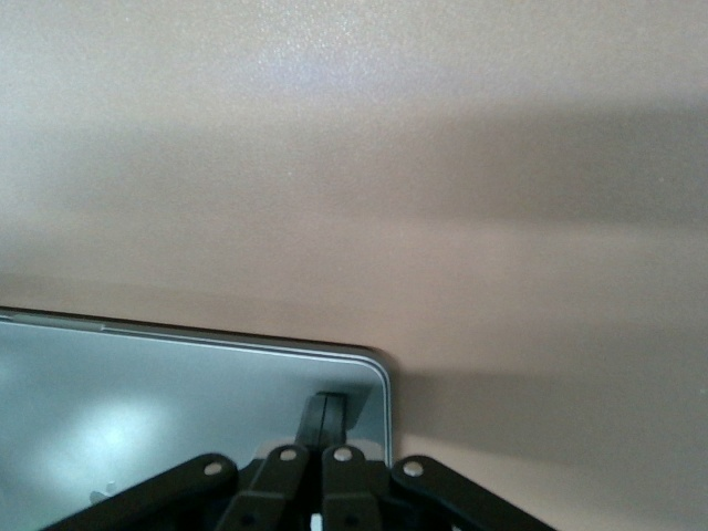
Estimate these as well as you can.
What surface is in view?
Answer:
A glossy, speckled beige surface
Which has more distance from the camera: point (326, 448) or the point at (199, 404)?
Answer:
point at (199, 404)
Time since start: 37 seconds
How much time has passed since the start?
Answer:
37 seconds have passed since the start.
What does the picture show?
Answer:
A black gripper is over the rounded corner of a flat, shiny blue-grey object, next to a glossy beige surface.
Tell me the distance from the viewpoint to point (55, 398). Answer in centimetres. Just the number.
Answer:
20.9
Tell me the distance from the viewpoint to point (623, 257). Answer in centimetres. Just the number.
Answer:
12.6
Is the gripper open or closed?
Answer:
The gripper looks closed.
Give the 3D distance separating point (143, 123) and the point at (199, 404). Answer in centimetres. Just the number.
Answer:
11.5
